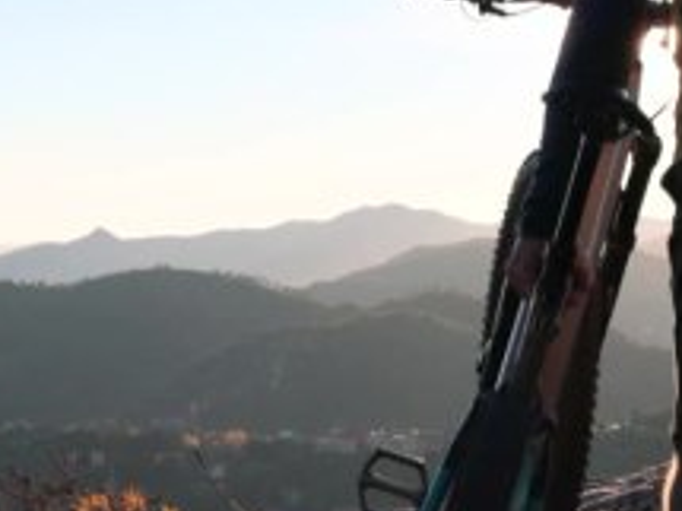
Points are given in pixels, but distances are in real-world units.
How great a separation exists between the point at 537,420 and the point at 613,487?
2744 millimetres

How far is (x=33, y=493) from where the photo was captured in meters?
9.81

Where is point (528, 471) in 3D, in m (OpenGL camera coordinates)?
(0.34, -0.40, -2.92)

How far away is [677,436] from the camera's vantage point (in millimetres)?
2794

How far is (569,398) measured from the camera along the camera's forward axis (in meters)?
3.50

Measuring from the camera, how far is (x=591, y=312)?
10.6 feet

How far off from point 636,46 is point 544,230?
1.27 ft

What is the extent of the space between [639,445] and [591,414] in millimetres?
68319

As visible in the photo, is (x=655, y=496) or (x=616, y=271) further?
(x=655, y=496)

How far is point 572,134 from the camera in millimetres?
2901

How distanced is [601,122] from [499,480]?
70cm

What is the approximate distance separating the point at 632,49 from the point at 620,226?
471mm

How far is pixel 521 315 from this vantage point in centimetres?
292

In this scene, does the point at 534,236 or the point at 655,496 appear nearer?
the point at 534,236

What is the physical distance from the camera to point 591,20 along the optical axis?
288cm

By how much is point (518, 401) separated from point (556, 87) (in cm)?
59

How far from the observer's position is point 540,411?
9.75 feet

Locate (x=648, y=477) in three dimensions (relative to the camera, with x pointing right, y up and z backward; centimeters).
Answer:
(107, -77, -553)

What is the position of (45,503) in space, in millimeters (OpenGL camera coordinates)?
(-1934, -1618, -9870)

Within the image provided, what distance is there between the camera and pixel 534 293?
290cm
